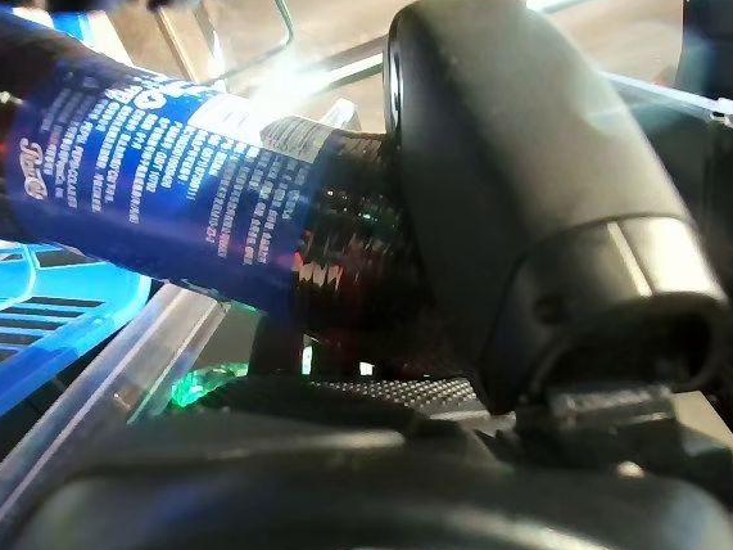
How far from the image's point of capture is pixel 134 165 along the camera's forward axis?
94mm

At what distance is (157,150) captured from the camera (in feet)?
0.31

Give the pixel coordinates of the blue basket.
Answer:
[12,339]

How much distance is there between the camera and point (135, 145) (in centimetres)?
9.4

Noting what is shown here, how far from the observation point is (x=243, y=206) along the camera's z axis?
3.54 inches

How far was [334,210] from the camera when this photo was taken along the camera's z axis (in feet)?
0.28

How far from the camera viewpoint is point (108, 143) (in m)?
0.09
